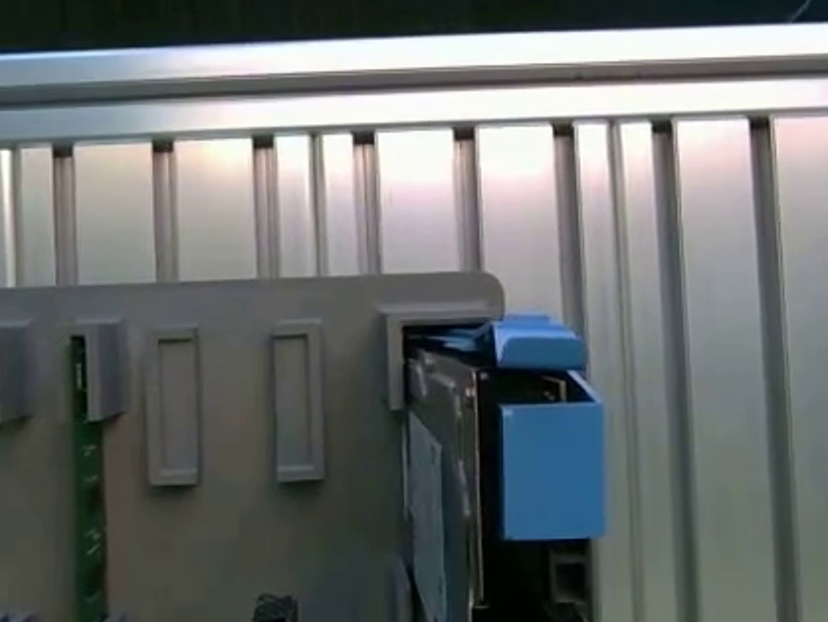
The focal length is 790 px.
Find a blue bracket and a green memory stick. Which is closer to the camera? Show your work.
Blue bracket: at (547, 452), depth ~ 13.1 cm
Green memory stick: at (90, 545), depth ~ 28.1 cm
Comparison: 13.1 < 28.1
Answer: blue bracket
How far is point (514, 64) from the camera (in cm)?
31.0
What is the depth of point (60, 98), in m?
0.312
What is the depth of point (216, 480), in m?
0.295
